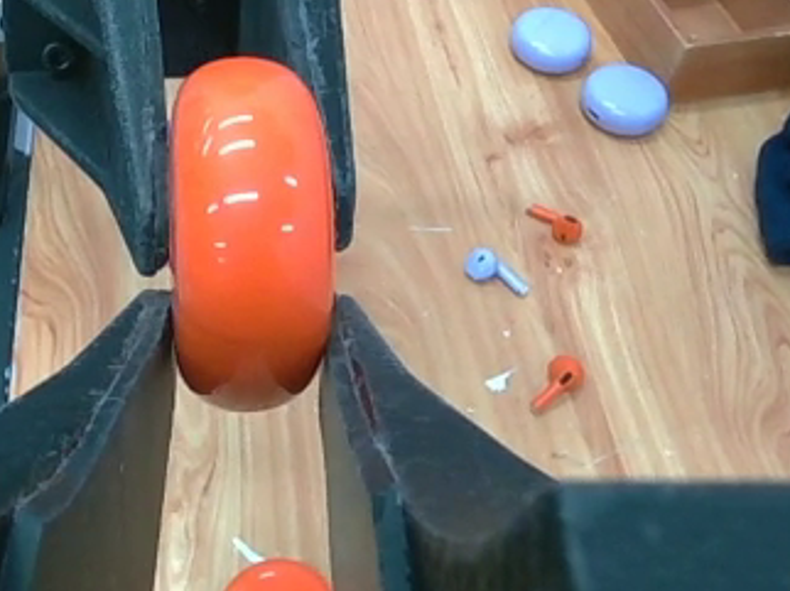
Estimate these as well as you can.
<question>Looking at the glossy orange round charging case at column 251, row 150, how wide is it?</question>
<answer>0.8 inches</answer>
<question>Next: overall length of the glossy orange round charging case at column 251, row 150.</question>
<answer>1.8 inches</answer>
